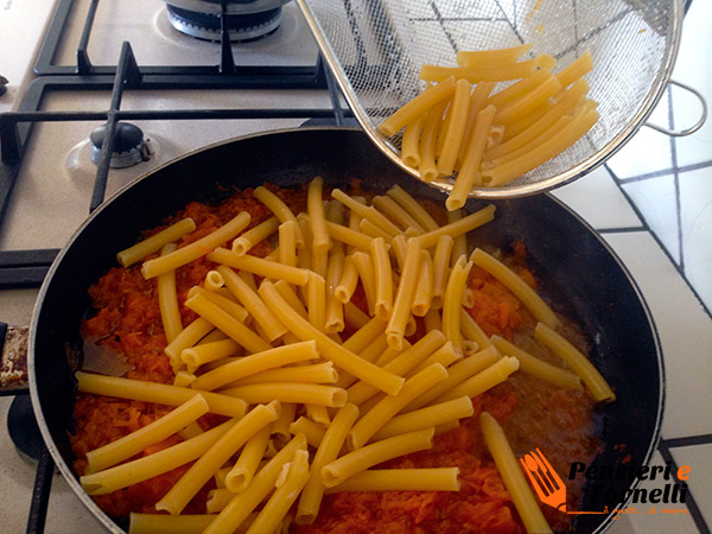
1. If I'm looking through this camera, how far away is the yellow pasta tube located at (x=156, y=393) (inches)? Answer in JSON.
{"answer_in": 13}
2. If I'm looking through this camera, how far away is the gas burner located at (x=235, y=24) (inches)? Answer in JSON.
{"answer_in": 20}
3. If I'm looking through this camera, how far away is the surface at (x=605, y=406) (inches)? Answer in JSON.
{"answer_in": 14}
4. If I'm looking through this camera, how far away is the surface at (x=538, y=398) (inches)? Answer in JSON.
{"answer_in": 14}
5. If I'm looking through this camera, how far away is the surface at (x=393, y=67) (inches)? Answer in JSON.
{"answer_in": 17}
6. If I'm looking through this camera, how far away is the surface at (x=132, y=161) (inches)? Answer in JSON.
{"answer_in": 17}
